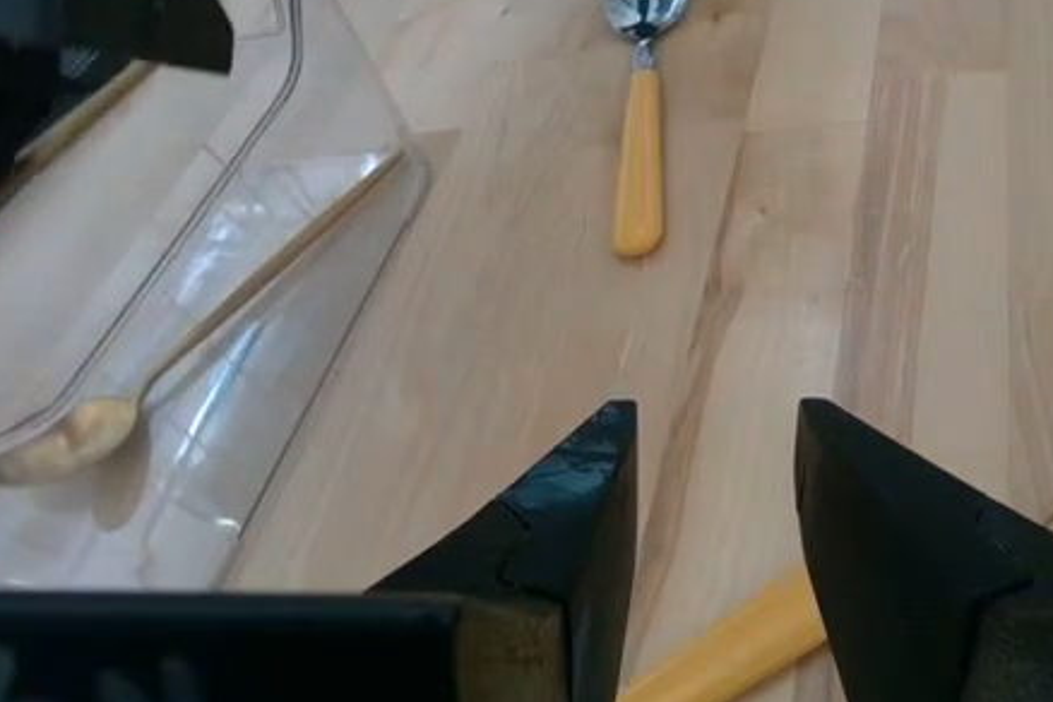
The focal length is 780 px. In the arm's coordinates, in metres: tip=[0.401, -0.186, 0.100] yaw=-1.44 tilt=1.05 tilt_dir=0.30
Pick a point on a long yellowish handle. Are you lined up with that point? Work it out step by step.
Long yellowish handle: at (751, 638)
Spot straight below the gripper: (800, 650)
Error right in the image ≈ -0.012 m
Error up in the image ≈ 0.004 m
Image right, in the arm's axes = (cos(yaw), sin(yaw)) = (cos(-1.44), sin(-1.44)) = (0.130, -0.991)
Image up, in the arm's axes = (-sin(yaw), cos(yaw)) = (0.991, 0.130)
Move = error right × image right + error up × image up = -0.012 × (0.130, -0.991) + 0.004 × (0.991, 0.130) = (0.002, 0.012) m
Goal = tip + move = (0.401, -0.186) + (0.002, 0.012) = (0.403, -0.174) m
Length of the move = √(0.002² + 0.012²) = 0.012 m
Lined up (within 0.02 m)? 0.012 < 0.02, so yes
